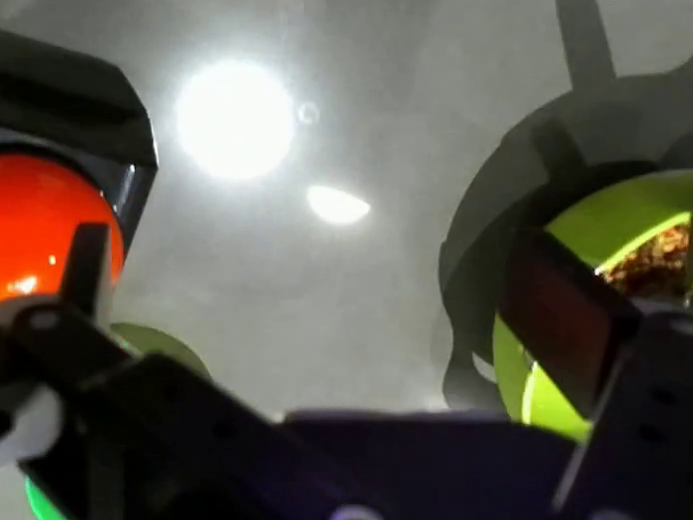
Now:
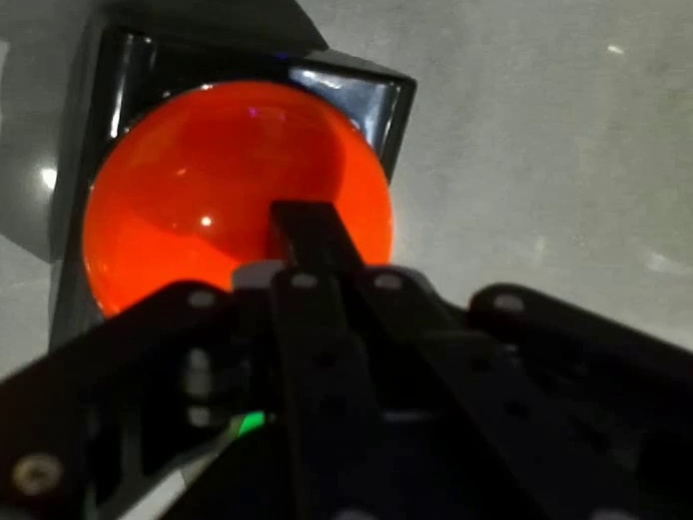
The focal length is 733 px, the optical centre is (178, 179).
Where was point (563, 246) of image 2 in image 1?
[325, 308]
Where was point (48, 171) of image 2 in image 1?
out of view
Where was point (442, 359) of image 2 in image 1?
on the gripper
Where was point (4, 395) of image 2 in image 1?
on the gripper
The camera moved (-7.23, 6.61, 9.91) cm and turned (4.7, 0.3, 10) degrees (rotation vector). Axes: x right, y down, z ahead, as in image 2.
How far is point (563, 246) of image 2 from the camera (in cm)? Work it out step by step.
Match in image 1: (325, 308)
Lens distortion: small
Corrected for the turn = (325, 308) rotated by (-4.7, -0.3, -10) degrees = (349, 343)
Disparity in x = 349 - 563 = -214 px
Pixels from centre = 349 - 178 = 171 px
Depth = (focal length * move right - pixels from centre * move ahead) / disparity = (733 * (-7.23) - 171 * 9.91) / (-214) = (-5299.59 - 1694.61) / (-214) = -6994.2 / (-214) = 32.7 cm
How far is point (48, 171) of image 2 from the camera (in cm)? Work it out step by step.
Match in image 1: out of view, so can't triangulate
Estimated depth ~ 28.7 cm
